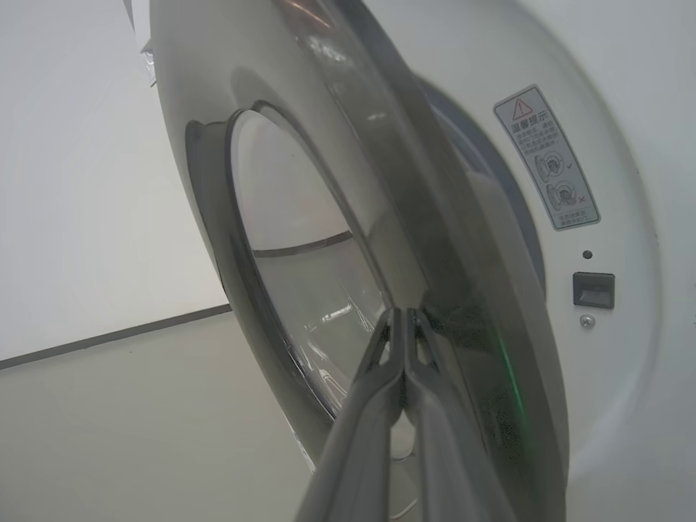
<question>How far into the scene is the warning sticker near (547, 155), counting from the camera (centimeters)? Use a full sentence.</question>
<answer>Measured from the camera, the warning sticker near (547, 155) is 19.2 centimeters away.</answer>
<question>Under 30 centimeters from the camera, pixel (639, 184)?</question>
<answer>Yes</answer>
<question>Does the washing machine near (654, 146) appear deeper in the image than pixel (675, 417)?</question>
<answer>No</answer>
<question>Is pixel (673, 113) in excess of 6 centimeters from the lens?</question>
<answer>Yes</answer>
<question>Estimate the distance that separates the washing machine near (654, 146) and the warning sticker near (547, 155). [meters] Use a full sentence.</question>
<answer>The distance from the washing machine near (654, 146) to the warning sticker near (547, 155) is 0.054 meters.</answer>
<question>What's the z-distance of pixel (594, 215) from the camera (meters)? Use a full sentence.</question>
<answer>Along the camera's viewing axis, pixel (594, 215) is 0.184 meters out.</answer>
